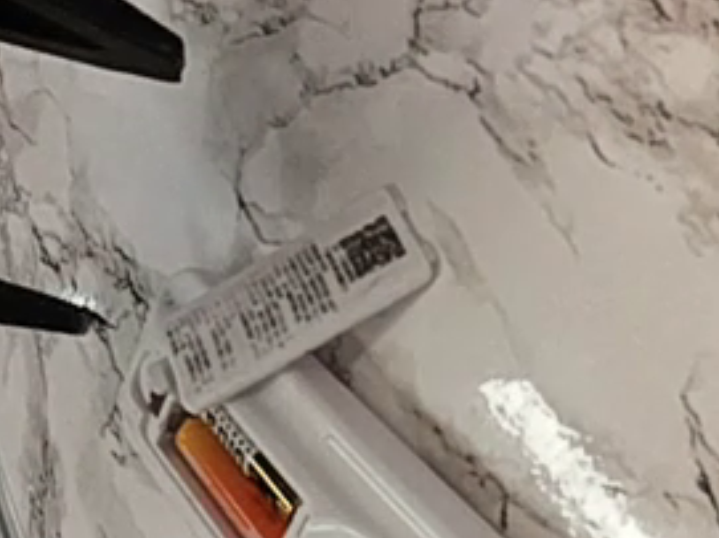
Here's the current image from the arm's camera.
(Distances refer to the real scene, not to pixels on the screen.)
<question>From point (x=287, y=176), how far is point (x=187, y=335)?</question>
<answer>0.047 m</answer>
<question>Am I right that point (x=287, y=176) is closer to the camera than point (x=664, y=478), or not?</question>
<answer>no</answer>
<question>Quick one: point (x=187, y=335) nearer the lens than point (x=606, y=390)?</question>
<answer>no</answer>
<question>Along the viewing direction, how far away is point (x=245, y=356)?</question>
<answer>0.177 m</answer>
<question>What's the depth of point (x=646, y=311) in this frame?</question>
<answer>0.141 m</answer>
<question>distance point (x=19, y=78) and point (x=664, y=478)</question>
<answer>0.291 m</answer>
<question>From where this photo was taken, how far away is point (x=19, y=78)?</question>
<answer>0.336 m</answer>
